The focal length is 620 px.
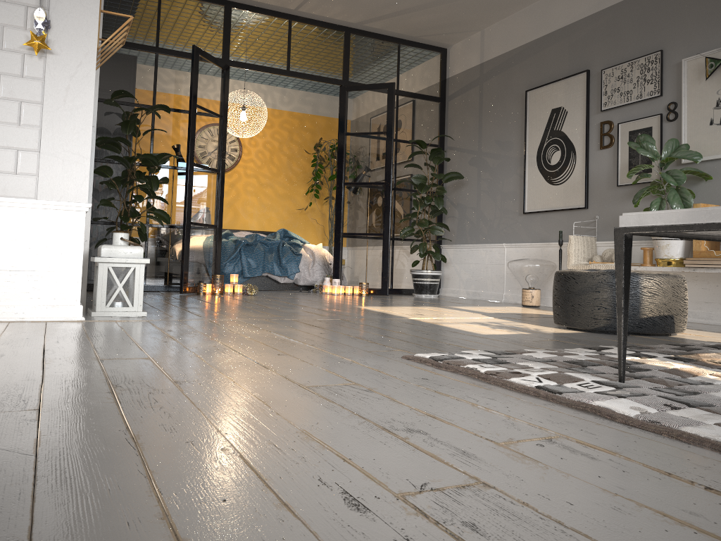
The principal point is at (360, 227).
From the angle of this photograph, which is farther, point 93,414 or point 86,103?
point 86,103

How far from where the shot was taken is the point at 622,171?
5.12 m

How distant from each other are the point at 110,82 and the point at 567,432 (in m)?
5.68

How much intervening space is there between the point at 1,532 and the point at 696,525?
34.7 inches

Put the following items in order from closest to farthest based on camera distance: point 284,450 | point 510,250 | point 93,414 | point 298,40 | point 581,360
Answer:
1. point 284,450
2. point 93,414
3. point 581,360
4. point 510,250
5. point 298,40

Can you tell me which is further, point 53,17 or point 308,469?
point 53,17

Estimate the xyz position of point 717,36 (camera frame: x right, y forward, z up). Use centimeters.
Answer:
(256, 446, 137)

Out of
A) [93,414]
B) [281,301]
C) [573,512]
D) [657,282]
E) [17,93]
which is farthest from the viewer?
[281,301]

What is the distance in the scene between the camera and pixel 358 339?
2780mm

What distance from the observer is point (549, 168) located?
5877mm

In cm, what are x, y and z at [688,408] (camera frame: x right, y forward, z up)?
(77, 147, -42)

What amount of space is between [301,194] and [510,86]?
13.3ft

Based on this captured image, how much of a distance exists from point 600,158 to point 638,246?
86cm

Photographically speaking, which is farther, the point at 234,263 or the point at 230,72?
the point at 230,72

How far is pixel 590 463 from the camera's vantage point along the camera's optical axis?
109 centimetres

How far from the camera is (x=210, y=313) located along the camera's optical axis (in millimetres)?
3848

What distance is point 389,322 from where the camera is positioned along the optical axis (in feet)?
12.0

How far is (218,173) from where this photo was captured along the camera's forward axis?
6239 millimetres

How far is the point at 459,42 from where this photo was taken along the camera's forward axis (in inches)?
290

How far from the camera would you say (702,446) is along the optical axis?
121 centimetres

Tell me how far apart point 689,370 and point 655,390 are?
1.38 ft

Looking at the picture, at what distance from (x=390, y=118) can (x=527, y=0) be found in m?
1.80

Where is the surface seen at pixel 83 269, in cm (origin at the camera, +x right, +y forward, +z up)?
(-164, 369, -25)
